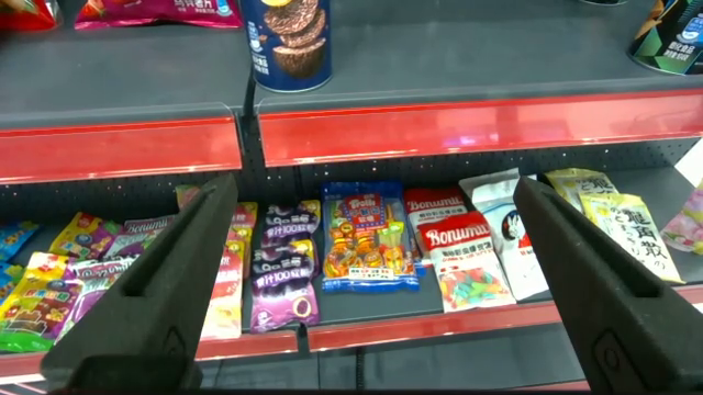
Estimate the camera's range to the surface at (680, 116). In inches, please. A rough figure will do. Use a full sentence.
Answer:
The camera depth at the surface at (680, 116) is 12 inches.
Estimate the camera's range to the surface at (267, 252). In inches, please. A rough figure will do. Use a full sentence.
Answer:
The camera depth at the surface at (267, 252) is 26 inches.
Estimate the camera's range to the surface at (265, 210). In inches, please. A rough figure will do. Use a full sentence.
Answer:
The camera depth at the surface at (265, 210) is 29 inches.
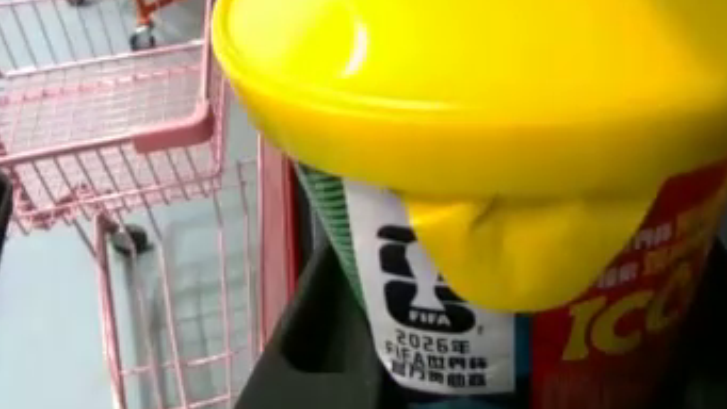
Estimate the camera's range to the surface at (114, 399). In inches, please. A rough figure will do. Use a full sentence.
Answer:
The camera depth at the surface at (114, 399) is 51 inches.
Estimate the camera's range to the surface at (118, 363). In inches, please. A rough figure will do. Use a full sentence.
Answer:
The camera depth at the surface at (118, 363) is 52 inches.
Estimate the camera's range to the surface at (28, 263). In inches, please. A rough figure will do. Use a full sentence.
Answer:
The camera depth at the surface at (28, 263) is 66 inches.
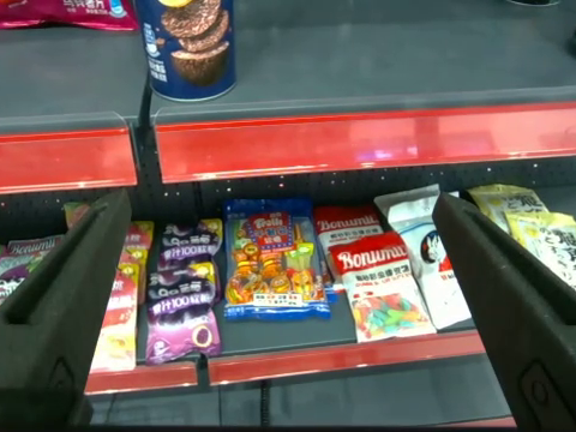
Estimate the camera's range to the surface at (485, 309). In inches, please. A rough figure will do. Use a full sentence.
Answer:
The camera depth at the surface at (485, 309) is 4 inches.
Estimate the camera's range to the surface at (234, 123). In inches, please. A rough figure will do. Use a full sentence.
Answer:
The camera depth at the surface at (234, 123) is 11 inches.
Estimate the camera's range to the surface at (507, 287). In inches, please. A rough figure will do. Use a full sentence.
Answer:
The camera depth at the surface at (507, 287) is 4 inches.
